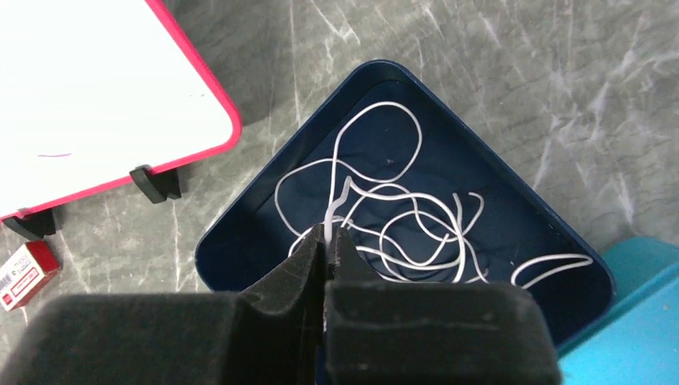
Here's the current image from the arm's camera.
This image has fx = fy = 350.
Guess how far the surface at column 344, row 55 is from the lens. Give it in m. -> 0.253 meters
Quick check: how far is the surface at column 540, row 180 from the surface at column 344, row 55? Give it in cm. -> 16.0 centimeters
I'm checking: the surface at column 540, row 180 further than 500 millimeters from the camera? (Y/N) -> N
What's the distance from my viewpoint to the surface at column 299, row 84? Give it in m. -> 0.263 meters
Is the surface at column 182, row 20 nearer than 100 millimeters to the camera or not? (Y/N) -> N
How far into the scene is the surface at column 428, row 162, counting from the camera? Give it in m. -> 0.240 meters
